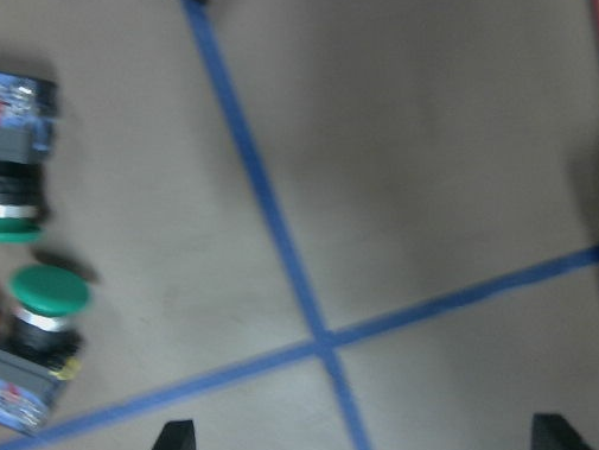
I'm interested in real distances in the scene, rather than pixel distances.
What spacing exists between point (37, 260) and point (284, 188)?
0.446ft

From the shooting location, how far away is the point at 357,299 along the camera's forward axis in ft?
0.986

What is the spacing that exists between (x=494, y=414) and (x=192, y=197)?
0.686 feet

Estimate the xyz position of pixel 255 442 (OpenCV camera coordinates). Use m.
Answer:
(-0.025, 0.125, 0.316)

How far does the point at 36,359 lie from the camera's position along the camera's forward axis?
0.943 feet

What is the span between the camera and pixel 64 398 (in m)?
0.309

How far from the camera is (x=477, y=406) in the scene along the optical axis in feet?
1.019

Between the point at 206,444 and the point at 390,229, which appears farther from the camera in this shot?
the point at 206,444

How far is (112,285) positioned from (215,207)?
0.070 m

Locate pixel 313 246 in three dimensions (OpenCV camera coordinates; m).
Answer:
(0.008, 0.012, 0.296)

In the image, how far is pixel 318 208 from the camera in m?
0.292

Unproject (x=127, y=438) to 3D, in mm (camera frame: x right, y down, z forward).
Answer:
(-98, 122, 316)

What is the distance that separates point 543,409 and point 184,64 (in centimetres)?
27.3

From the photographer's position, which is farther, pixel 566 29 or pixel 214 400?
pixel 214 400

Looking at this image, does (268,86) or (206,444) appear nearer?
(268,86)

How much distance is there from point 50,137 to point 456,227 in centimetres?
21.5

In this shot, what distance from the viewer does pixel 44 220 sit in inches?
11.47

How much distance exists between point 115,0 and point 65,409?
22.0 centimetres

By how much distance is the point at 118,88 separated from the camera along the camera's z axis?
28.0 centimetres

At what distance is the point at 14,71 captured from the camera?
0.911 feet

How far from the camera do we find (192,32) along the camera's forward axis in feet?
0.908
